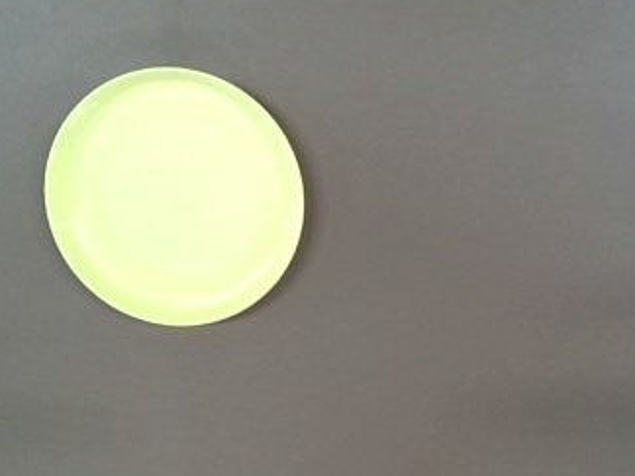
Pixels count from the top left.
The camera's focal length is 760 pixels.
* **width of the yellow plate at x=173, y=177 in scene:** 18.4cm
